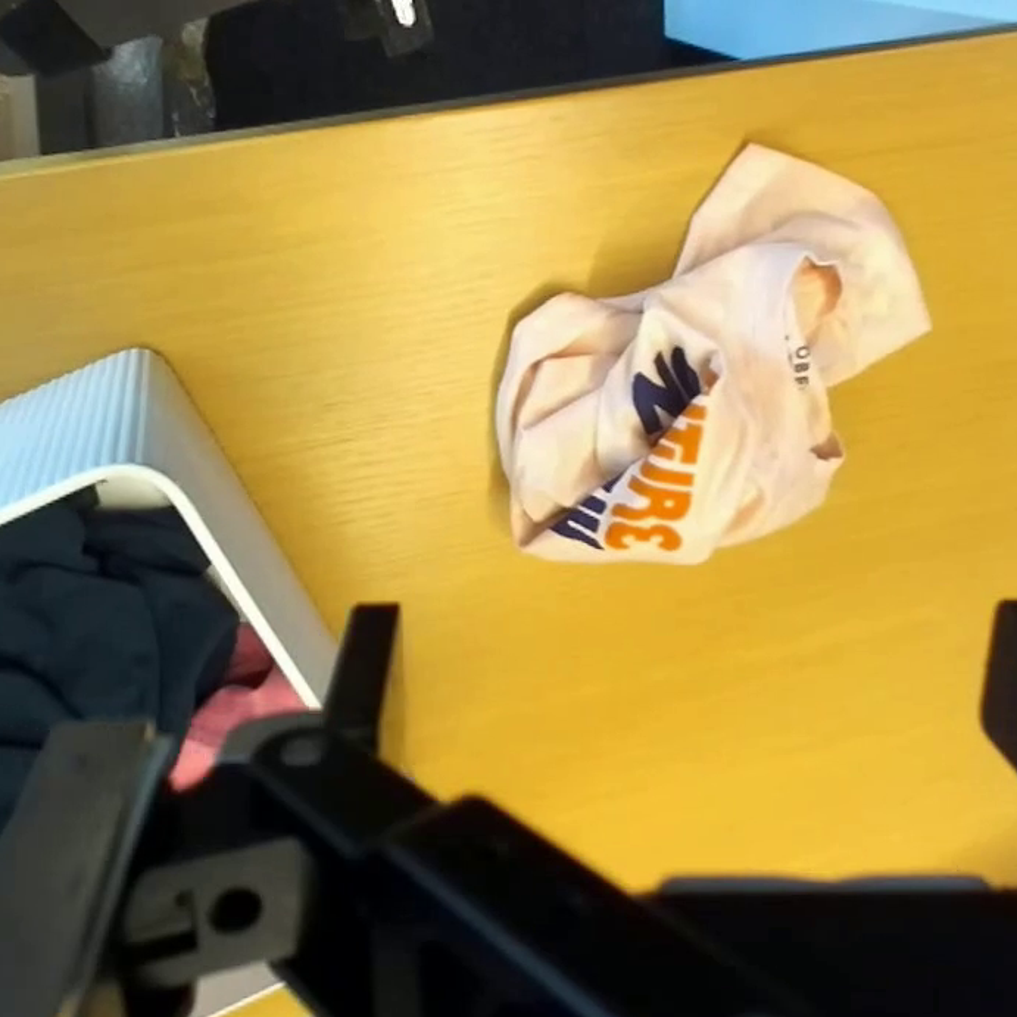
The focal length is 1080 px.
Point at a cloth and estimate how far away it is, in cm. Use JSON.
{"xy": [668, 446], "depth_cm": 55.3}
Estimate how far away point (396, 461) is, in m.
0.60
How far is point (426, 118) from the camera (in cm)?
51.6
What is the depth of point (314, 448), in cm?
58.3
